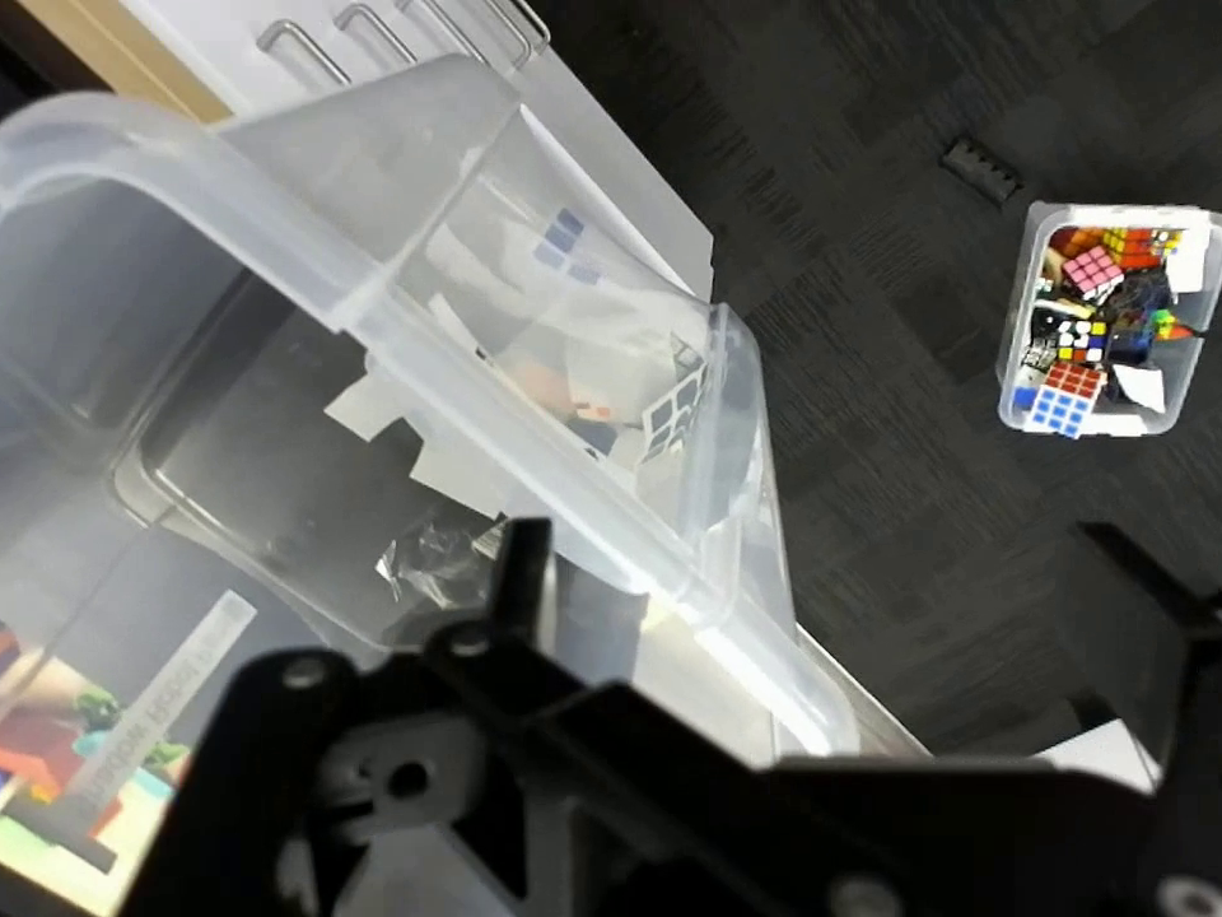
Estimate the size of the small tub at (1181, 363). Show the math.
Real span ≈ 33.6 cm
Edges: (1089, 436), (1135, 205)
Apparent span = sqrt((1135 - 1089)^2 + (436 - 205)^2) = 236 px
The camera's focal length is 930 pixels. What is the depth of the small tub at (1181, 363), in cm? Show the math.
Distance from the camera = focal length * real span / apparent span = 930 * 33.6 / 236 = 132.4 cm
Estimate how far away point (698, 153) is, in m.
1.377
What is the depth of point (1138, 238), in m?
1.251
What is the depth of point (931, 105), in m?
1.309
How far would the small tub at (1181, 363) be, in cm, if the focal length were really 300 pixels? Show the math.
Distance from the camera = focal length * real span / apparent span = 300 * 33.6 / 236 = 42.7 cm
